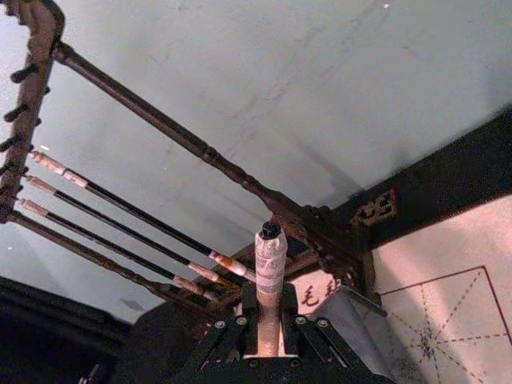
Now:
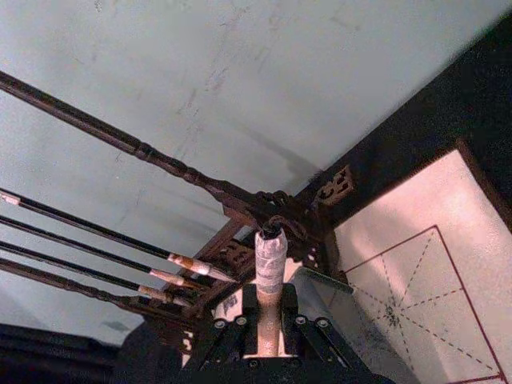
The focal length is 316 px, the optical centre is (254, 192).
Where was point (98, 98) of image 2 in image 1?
[162, 94]
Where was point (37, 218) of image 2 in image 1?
[81, 194]
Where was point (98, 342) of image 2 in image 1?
[112, 317]
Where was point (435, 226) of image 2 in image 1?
[483, 267]
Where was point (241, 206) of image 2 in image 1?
[290, 217]
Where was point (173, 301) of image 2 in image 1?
[203, 294]
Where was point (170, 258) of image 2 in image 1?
[211, 256]
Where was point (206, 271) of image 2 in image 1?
[243, 272]
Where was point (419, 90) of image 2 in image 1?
[478, 126]
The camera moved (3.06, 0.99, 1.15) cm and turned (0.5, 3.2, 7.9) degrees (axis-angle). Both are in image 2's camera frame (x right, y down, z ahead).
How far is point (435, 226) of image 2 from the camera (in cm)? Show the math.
Match in image 1: (483, 267)
Lens distortion: small
With the camera's turn undone = (483, 267) rotated by (-0.5, -3.2, -7.9) degrees = (465, 237)
Shift in x = 465 - 435 = 30 px
Pixels from centre = 465 - 254 = 211 px
Depth = (focal length * move right - pixels from centre * move ahead) / shift = (316 * 3.06 - 211 * 1.15) / 30 = (966.96 - 242.65) / 30 = 724.31 / 30 = 24.1 cm
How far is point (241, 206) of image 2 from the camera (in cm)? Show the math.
Match in image 1: (290, 217)
Lens distortion: small
With the camera's turn undone = (290, 217) rotated by (-0.5, -3.2, -7.9) degrees = (276, 216)
Shift in x = 276 - 241 = 35 px
Pixels from centre = 276 - 254 = 22 px
Depth = (focal length * move right - pixels from centre * move ahead) / shift = (316 * 3.06 - 22 * 1.15) / 35 = (966.96 - 25.3) / 35 = 941.66 / 35 = 26.9 cm
